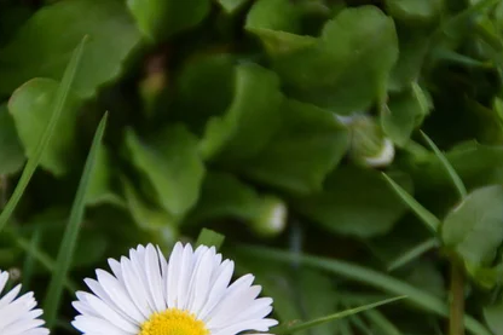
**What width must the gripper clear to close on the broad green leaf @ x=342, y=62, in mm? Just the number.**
15

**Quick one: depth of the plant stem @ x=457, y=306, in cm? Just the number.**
14.9

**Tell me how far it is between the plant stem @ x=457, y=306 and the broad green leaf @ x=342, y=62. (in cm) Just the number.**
3.3

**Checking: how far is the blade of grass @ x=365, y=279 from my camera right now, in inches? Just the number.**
5.8

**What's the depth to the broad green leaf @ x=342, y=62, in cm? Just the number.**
14.8

